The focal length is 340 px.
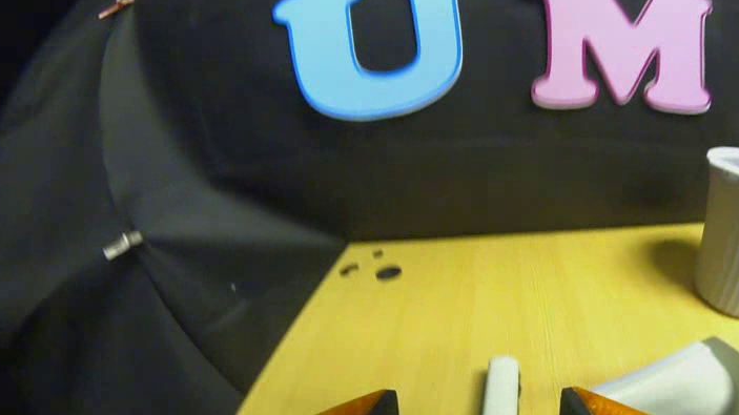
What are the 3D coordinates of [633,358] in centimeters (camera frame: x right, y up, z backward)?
(34.2, -23.0, -30.3)

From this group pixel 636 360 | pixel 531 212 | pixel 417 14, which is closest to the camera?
pixel 636 360

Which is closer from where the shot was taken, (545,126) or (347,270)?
(545,126)

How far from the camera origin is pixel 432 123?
0.559 meters

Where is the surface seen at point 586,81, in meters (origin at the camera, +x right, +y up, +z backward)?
(0.332, 0.254, -0.436)

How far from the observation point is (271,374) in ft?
1.585

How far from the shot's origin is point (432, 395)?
0.371 m

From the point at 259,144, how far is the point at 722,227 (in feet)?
2.663

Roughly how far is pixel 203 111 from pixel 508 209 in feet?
2.223

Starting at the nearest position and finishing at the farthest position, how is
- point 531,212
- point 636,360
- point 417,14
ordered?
point 636,360 < point 417,14 < point 531,212

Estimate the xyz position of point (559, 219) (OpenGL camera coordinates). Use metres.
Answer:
(0.387, -0.020, -0.609)

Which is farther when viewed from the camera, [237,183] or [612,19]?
[237,183]

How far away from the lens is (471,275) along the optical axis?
0.619 meters

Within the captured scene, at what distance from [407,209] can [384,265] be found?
16.1 centimetres

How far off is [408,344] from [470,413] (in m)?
0.173

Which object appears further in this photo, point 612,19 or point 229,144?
point 229,144

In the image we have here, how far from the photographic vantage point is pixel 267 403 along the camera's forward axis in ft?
1.375

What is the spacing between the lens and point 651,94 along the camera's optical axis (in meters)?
0.404

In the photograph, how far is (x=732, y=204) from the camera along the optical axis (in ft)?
0.806

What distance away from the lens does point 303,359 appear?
0.502 meters

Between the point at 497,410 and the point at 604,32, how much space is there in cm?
62.0

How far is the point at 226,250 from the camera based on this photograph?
2.351 feet

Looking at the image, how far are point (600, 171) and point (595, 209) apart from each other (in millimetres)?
100
